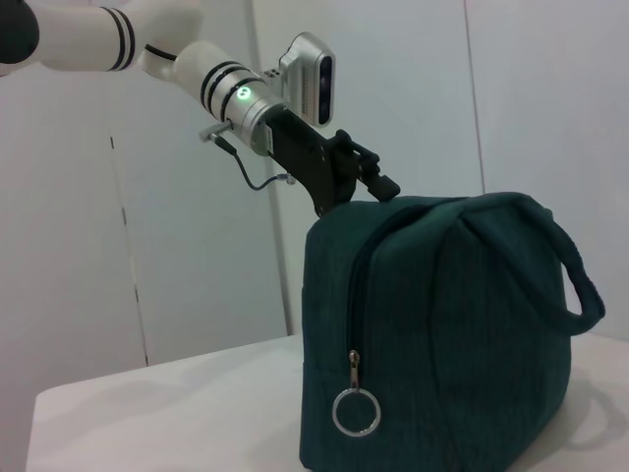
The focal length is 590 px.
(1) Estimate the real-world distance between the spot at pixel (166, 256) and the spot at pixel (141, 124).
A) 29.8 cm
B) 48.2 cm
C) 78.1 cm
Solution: A
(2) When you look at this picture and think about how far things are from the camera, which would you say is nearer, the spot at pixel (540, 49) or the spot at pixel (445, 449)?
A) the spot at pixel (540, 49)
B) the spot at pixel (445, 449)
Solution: B
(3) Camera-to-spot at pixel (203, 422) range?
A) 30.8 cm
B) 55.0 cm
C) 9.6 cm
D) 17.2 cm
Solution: B
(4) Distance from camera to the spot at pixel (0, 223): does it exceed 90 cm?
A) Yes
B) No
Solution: A
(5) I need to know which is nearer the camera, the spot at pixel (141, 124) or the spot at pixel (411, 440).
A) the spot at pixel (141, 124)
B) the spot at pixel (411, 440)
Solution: B
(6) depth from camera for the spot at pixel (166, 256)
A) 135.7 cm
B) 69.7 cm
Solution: A
